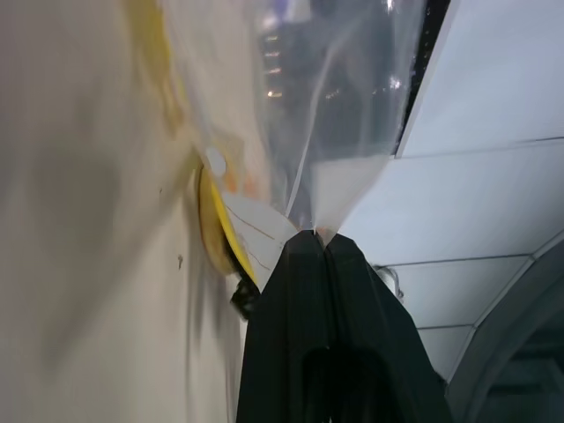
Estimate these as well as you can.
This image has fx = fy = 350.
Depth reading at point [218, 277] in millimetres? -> It's roughly 296 millimeters from the lens.
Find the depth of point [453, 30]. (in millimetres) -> Looks like 966 millimeters.
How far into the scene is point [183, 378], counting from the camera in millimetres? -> I'd say 199 millimeters.
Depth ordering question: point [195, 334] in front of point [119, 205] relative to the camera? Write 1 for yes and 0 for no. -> 0
